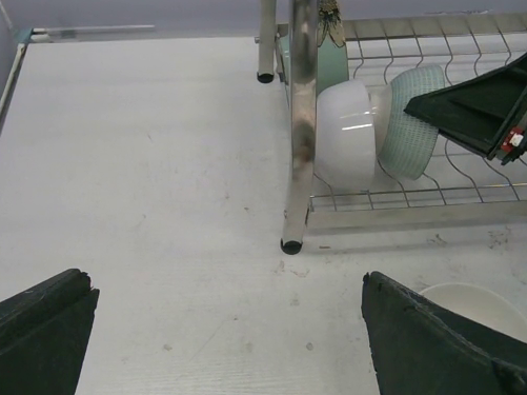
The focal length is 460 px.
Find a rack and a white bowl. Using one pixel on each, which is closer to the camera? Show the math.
Rack: at (470, 190), depth ≈ 52.6 cm
White bowl: at (346, 136), depth ≈ 40.8 cm
Depths: 40.8 < 52.6
Closer to the camera: white bowl
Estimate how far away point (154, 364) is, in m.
0.428
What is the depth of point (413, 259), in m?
0.480
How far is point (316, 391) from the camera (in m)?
0.414
